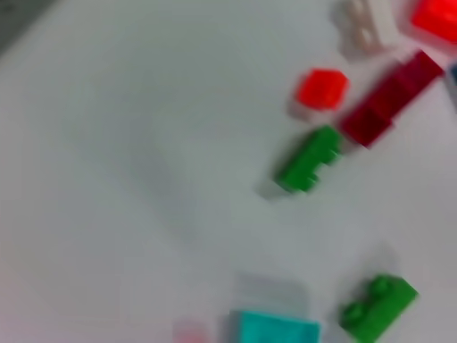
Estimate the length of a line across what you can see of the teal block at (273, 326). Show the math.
True size ≈ 3.5 cm
Edge pixels: (237, 326), (319, 326)
Size in the image = 319 - 237 = 82 px
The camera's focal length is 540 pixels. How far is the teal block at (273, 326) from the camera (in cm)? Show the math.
Depth = focal length · true size / size in the image = 540 · 3.5 / 82 = 23.0 cm
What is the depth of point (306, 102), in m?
0.24
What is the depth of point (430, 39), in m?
0.26
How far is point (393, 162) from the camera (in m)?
0.25
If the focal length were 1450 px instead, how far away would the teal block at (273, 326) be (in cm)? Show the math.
Depth = focal length · true size / size in the image = 1450 · 3.5 / 82 = 61.9 cm
